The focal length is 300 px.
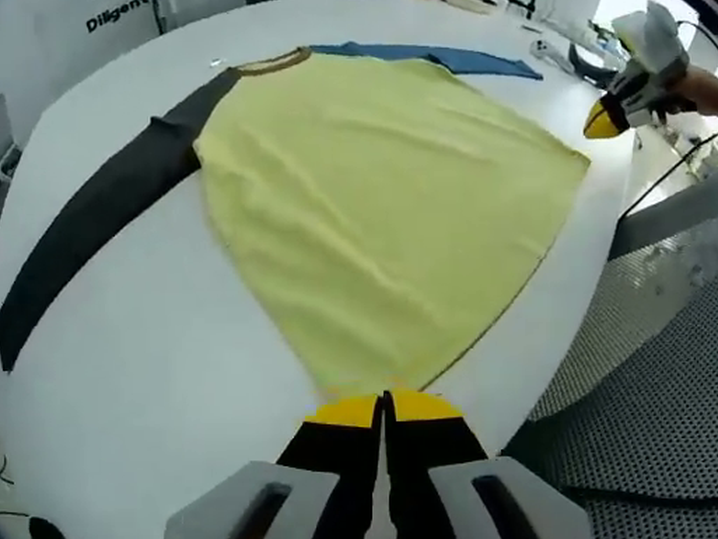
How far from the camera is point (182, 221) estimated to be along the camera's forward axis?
0.20 m

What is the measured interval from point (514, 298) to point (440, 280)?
0.180ft

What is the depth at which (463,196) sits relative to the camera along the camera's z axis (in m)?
0.22

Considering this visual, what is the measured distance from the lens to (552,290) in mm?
181

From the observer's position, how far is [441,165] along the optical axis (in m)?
0.23

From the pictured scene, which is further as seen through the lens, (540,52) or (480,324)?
(540,52)

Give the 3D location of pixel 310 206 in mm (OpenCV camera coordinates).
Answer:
(-34, -44, 202)

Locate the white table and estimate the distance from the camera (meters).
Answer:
[151, 356], 0.145 meters

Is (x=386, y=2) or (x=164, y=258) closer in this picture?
(x=164, y=258)

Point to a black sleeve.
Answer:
[94,224]

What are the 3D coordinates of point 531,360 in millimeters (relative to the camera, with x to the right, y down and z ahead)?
(106, 58, 156)

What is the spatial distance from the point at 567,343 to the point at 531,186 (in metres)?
0.15

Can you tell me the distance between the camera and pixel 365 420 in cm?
8.9

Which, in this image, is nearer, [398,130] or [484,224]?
[484,224]

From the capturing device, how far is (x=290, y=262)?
7.09 inches

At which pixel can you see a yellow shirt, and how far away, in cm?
(381, 209), 20.5 cm

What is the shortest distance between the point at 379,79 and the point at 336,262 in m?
0.27

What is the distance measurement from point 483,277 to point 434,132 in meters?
0.16

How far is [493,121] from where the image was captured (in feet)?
0.93

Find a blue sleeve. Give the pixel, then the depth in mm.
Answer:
(438, 59), 337 mm

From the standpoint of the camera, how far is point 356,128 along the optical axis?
0.829ft
